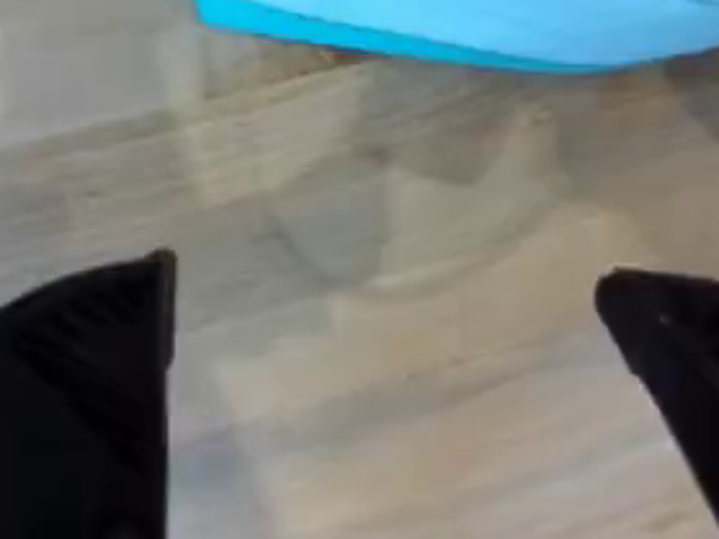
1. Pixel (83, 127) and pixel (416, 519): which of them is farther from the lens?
It would be pixel (416, 519).
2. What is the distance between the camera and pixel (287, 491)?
It's about 0.413 meters away.
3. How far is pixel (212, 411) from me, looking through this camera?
Roughly 0.393 meters from the viewpoint.
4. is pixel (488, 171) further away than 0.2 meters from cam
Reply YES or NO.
YES
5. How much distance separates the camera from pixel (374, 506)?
It's about 0.431 meters away.
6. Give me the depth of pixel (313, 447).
Roughly 0.414 meters.
